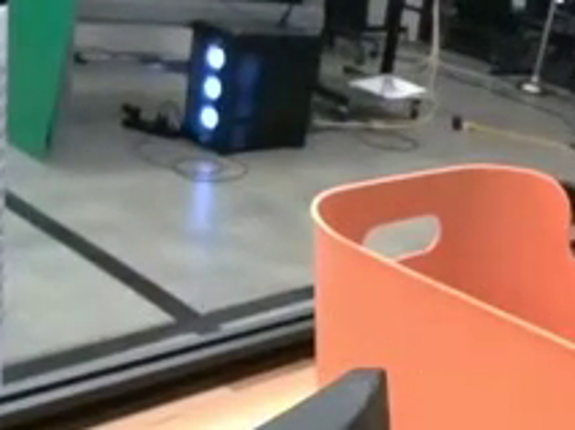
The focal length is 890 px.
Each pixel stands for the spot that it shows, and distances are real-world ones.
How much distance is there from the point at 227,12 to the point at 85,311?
1.76 metres

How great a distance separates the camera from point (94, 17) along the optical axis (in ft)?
11.45

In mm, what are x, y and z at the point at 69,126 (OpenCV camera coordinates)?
(-839, -352, 3909)

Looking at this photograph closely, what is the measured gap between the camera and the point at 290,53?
3.83 metres

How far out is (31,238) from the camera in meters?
2.79

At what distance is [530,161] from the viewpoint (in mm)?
3912

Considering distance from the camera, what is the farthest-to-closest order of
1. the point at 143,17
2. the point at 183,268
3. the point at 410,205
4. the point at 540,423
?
1. the point at 143,17
2. the point at 183,268
3. the point at 410,205
4. the point at 540,423

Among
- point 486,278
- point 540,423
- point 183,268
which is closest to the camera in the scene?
point 540,423

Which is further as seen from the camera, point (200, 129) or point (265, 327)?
point (200, 129)

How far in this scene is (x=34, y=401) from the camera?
39.8 centimetres

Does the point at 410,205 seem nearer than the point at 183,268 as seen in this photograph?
Yes

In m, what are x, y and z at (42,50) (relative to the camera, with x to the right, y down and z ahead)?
(-0.797, -0.556, 3.333)

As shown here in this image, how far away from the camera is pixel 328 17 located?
13.784 feet

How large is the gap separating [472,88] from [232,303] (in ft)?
9.72

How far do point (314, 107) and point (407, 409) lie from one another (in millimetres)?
4127

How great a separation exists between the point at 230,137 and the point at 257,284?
129.2 cm

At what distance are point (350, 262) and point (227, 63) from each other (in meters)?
3.40

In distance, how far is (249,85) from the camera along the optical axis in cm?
373.8

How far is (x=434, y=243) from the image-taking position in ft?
1.46

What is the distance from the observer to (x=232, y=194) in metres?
3.31

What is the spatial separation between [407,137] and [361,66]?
0.65m

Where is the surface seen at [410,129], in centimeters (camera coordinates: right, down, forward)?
(61.1, -42.9, 441.3)
